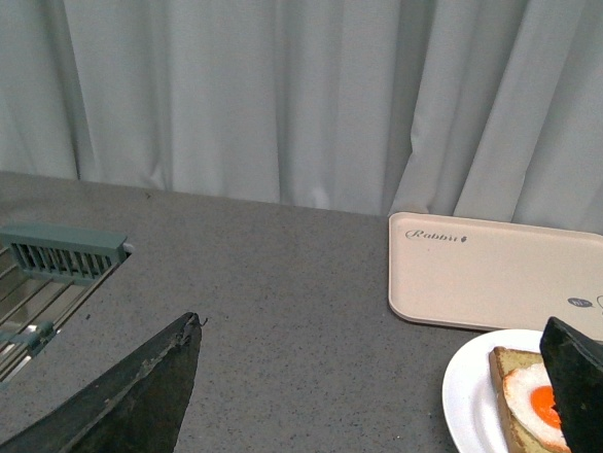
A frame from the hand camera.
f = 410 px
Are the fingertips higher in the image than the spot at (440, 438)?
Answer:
yes
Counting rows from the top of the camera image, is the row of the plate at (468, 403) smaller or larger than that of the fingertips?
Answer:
larger
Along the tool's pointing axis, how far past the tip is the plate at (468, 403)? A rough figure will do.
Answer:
about 0.18 m
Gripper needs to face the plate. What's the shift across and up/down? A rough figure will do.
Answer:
right: 0.12 m / down: 0.24 m
